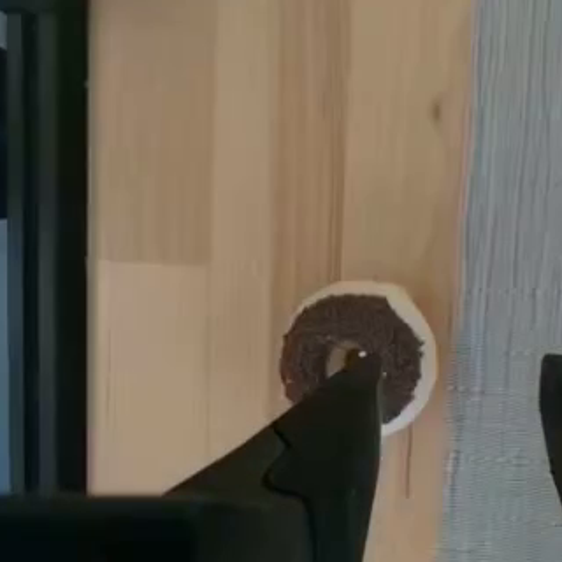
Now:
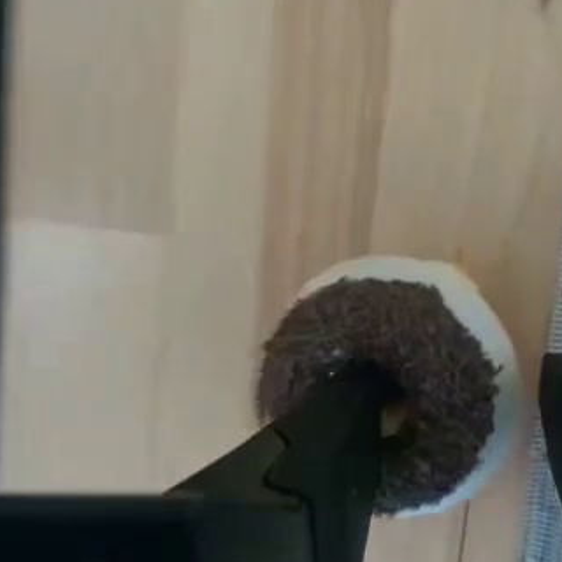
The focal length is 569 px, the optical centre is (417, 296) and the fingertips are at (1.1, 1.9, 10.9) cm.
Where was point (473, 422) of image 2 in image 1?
[409, 372]
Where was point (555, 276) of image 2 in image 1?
[454, 282]
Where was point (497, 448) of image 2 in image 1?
[424, 388]
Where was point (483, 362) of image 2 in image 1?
[414, 338]
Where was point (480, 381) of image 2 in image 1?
[412, 349]
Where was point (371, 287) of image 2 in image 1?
[348, 299]
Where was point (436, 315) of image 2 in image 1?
[385, 313]
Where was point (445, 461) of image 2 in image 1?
[394, 395]
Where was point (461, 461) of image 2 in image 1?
[403, 396]
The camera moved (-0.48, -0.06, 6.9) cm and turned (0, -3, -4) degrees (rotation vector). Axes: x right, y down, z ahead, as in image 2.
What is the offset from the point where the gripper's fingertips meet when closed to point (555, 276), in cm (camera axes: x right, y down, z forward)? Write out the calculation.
Same point in image 1: (454, 282)
Lens distortion: small
Without the rotation = (454, 282) rotated by (0, 3, 4) degrees = (485, 286)
Parallax in x = 485 - 555 = -70 px
Pixels from centre = 485 - 417 = 68 px
Depth = (focal length * move right - pixels from centre * move ahead) / parallax = (569 * (-0.48) - 68 * 6.9) / (-70) = (-273.12 - 469.2) / (-70) = -742.32 / (-70) = 10.6 cm
Right of the camera = (x - centre x) * depth / focal length = (555 - 417) * 10.6 / 569 = 2.6 cm
Down from the camera = (y - centre y) * depth / focal length = (276 - 296) * 10.6 / 569 = -0.4 cm
From the fingertips = (right, down, depth) - fingertips = (2.6, -0.4, 10.6) - (1.1, 1.9, 10.9) = (1.5, -2.3, -0.3) cm
Is that point where the fingertips would close? no
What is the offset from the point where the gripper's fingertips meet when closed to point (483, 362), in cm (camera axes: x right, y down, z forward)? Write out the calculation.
Same point in image 1: (414, 338)
Lens distortion: small
Without the rotation = (414, 338) rotated by (0, 3, 4) degrees = (441, 339)
Parallax in x = 441 - 483 = -42 px
Pixels from centre = 441 - 417 = 24 px
Depth = (focal length * move right - pixels from centre * move ahead) / parallax = (569 * (-0.48) - 24 * 6.9) / (-42) = (-273.12 - 165.6) / (-42) = -438.72 / (-42) = 10.4 cm
Right of the camera = (x - centre x) * depth / focal length = (483 - 417) * 10.4 / 569 = 1.2 cm
Down from the camera = (y - centre y) * depth / focal length = (362 - 296) * 10.4 / 569 = 1.2 cm
From the fingertips = (right, down, depth) - fingertips = (1.2, 1.2, 10.4) - (1.1, 1.9, 10.9) = (0.1, -0.7, -0.5) cm
Is that point where the fingertips would close? yes
